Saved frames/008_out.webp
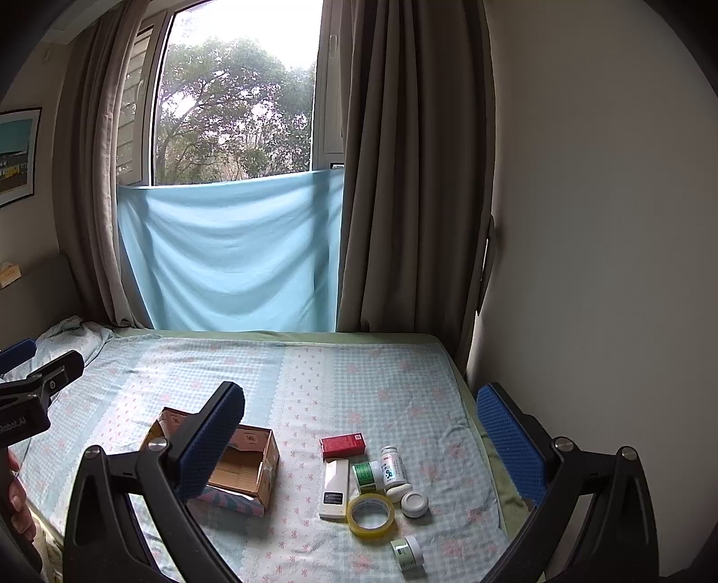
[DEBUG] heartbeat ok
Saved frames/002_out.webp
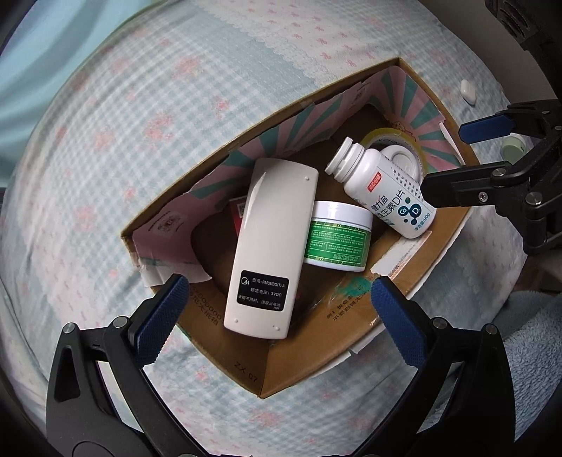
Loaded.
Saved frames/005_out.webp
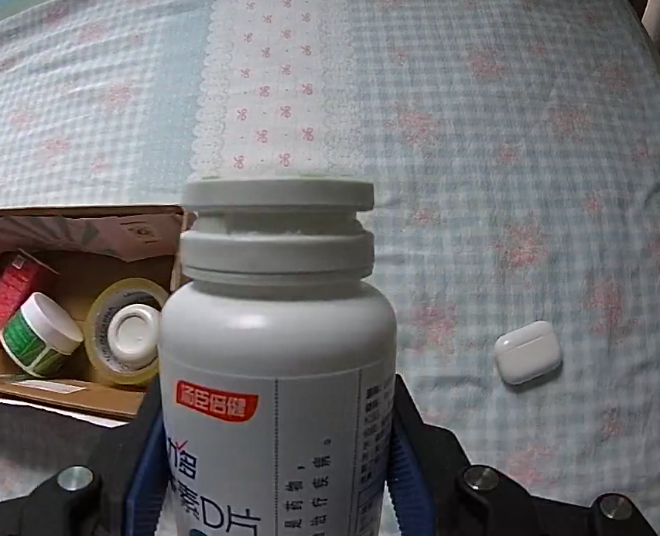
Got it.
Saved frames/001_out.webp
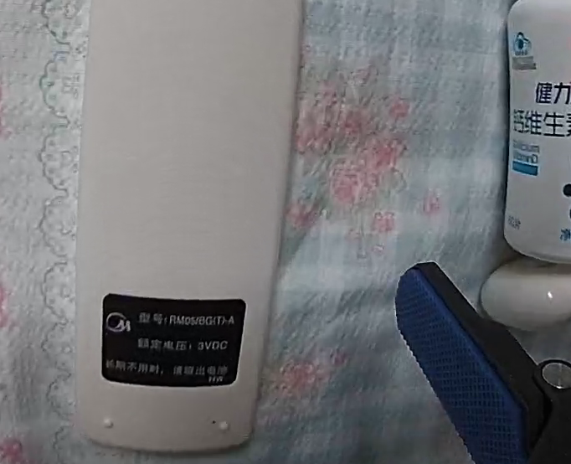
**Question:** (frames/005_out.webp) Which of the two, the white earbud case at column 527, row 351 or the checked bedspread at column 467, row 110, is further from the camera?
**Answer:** I'd go with the checked bedspread.

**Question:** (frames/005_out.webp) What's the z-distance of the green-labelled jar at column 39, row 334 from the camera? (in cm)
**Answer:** Maybe 34.0 centimeters.

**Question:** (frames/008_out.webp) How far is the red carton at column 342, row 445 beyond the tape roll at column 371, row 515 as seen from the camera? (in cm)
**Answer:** I'd say 13.2 centimeters.

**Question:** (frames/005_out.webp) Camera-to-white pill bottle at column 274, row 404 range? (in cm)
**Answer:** 8.1 centimeters or so.

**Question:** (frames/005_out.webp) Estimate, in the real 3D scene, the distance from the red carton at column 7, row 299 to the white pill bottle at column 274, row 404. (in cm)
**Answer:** Around 41.4 centimeters, point to point.

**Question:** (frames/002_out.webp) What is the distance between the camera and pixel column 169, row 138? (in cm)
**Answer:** Maybe 22.4 centimeters.

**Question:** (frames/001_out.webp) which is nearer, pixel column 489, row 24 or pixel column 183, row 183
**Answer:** pixel column 183, row 183

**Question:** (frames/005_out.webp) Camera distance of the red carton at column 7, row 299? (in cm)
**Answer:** Estimated at 37.3 centimeters.

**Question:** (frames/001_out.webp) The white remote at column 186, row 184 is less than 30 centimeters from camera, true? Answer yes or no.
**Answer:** Yes.

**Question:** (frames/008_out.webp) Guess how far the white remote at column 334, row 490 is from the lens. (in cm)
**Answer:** About 46.0 centimeters from the camera.

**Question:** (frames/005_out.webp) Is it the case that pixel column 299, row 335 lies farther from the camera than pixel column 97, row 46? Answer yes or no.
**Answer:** No.

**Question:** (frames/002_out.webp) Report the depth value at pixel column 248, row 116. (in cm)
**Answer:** Looks like 22.5 centimeters.

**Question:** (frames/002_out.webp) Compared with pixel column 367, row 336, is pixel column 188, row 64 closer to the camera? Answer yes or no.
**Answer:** No.

